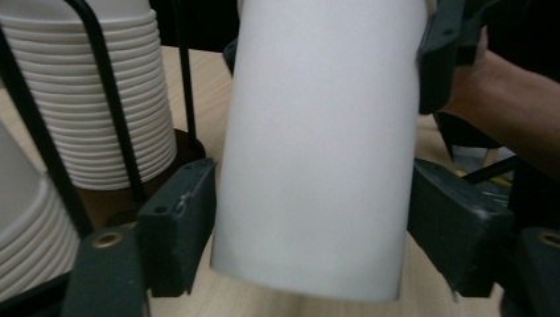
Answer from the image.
**Of the two, the spot at (31, 200) and the spot at (267, 17), which one is farther back?**
spot at (31, 200)

**Of the two, the spot at (202, 192) and the spot at (45, 208), which one is farther back?**
spot at (45, 208)

**Is the spot at (350, 238) less than 0.1 m out from the lens?**
yes

**Any idea how far the spot at (45, 208) is from the spot at (267, 17)? In m, please. Leave out the unit.**
0.115

**Distance of the spot at (263, 175) from the lens? In m, please. Leave out the unit.**
0.082

**How far do you reckon the spot at (202, 192) is from the spot at (301, 143)? In m, please. Leave out the unit.**
0.034

**Would you say the spot at (301, 143) sits under 0.03 m away from the camera?**
no

